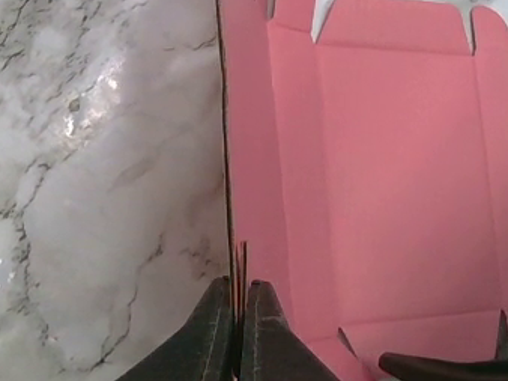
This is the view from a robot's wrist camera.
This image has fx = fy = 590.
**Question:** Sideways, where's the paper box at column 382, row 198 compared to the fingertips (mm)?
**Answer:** Right by 53 mm

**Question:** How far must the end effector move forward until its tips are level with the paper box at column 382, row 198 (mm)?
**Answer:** About 81 mm

